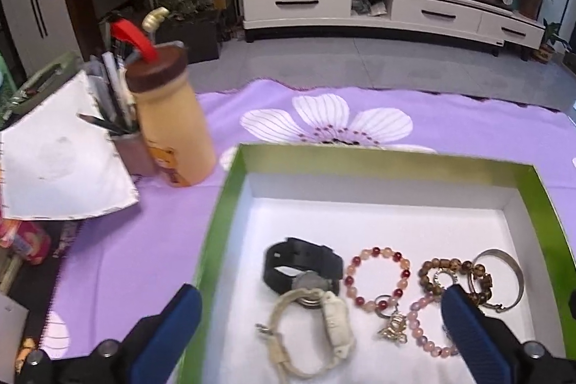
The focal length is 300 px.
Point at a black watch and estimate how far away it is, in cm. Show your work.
Position in the image: (318, 265)
Edge pixels: (264, 266), (342, 266)
Size in pixels = 342 - 264 = 78 px
True size ≈ 5.4 cm
Depth = focal length · true size / size in pixels = 300 · 5.4 / 78 = 20.8 cm
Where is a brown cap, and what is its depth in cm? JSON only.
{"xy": [142, 77], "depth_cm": 20.5}
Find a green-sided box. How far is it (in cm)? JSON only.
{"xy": [343, 198], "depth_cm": 28.7}
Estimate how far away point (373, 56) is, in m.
1.483
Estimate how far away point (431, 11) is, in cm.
143.6
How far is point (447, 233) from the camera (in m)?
0.274
